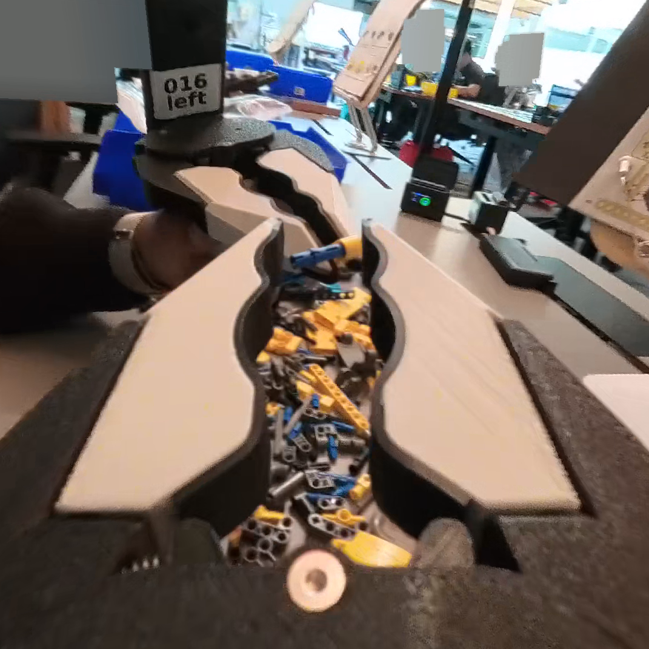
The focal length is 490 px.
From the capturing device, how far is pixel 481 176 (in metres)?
3.367

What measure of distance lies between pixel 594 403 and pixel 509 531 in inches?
1.12

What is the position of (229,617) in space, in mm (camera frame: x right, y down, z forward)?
(-9, 29, 53)

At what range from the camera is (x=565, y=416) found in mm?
78

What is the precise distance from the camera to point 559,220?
9.621 feet

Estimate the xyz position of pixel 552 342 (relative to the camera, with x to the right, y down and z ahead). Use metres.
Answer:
(0.234, 0.014, 0.499)

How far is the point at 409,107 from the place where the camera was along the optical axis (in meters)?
4.566

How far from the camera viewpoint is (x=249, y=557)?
0.808 ft

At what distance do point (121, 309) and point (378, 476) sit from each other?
0.336m

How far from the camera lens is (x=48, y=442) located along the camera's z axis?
74 mm

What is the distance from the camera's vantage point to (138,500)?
0.067 metres

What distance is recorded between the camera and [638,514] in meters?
0.065

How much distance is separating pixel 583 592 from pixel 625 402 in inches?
17.12

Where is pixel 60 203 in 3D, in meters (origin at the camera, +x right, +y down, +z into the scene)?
(-0.191, -0.091, 0.349)

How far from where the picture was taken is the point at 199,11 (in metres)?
0.226

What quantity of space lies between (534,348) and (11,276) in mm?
360
